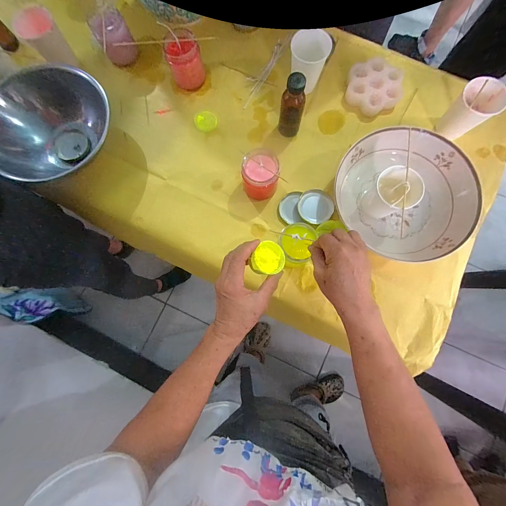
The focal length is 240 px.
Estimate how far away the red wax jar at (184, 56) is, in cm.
46.7
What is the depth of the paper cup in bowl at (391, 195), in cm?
41.8
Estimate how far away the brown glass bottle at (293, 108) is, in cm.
44.1
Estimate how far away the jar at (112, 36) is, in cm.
46.8
